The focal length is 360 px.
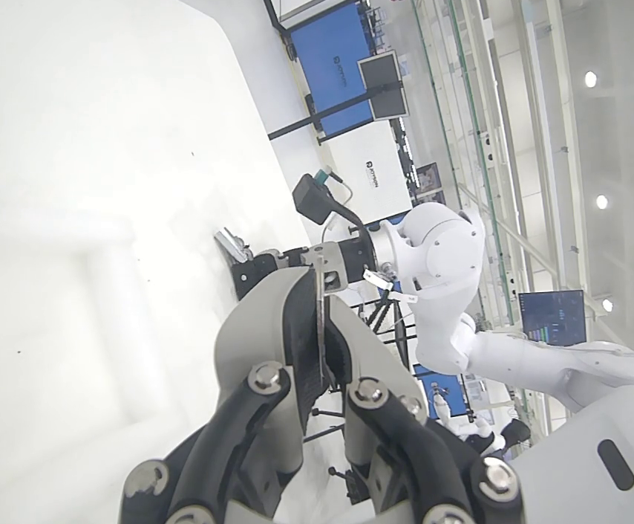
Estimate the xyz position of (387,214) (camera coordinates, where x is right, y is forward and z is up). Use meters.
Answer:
(0.910, 4.603, 0.601)

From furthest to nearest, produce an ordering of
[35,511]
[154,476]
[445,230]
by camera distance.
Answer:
1. [445,230]
2. [35,511]
3. [154,476]

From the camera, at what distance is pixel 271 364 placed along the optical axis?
94 millimetres

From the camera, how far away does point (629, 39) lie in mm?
3884

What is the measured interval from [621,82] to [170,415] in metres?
5.808

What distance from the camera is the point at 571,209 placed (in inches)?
198.88

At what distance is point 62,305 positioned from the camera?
0.777 ft

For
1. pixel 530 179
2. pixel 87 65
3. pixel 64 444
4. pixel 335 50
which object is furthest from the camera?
pixel 530 179

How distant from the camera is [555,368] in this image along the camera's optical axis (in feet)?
1.894

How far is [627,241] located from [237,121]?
5706 millimetres

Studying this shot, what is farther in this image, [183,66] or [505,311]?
[505,311]

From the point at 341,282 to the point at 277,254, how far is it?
0.318 feet

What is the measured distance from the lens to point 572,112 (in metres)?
4.628

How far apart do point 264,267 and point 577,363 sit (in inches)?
21.37

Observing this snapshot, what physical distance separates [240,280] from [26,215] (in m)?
0.250

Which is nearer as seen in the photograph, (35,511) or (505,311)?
(35,511)

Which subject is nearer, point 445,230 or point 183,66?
point 445,230

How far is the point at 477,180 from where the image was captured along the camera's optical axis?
19.680 ft

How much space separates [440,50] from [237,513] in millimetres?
6425

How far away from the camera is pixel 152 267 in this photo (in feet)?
1.096

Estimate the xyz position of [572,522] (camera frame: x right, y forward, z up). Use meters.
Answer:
(0.299, 0.364, -0.301)

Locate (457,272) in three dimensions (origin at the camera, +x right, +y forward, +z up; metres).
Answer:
(0.171, 0.429, -0.013)

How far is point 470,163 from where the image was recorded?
19.433 ft
